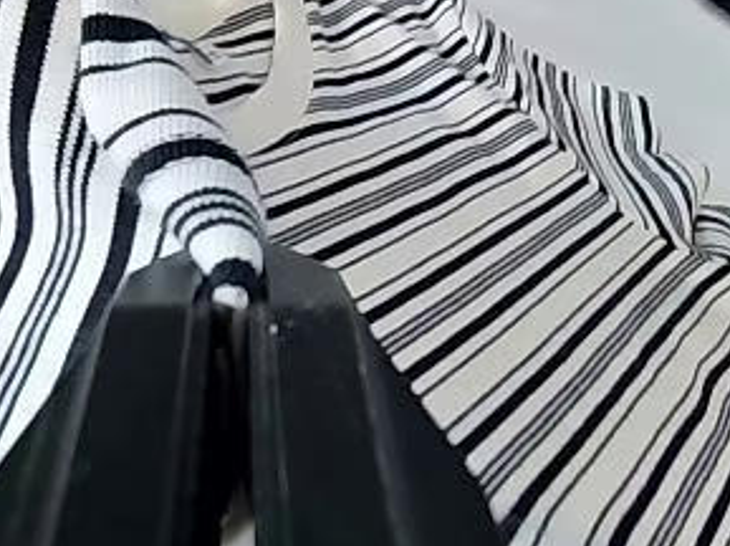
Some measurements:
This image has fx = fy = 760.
The camera is separated from the point at (440,254) by 23.4cm.
From the camera's viewpoint, the closer of the point at (299,337) and the point at (539,420) is the point at (299,337).
The straight-line distance between the point at (539,420) and the point at (299,337) is 15.6cm.
Seen from the camera, the point at (569,233) lies at a depth of 27.8cm.
Taking the point at (44,218) as the reference, the point at (468,441) is farther away by 7.7cm.
Seen from the camera, the point at (486,352) lies at a depth of 21.9cm.
Between the point at (468,441) and the point at (440,254), the distance is 6.1cm.
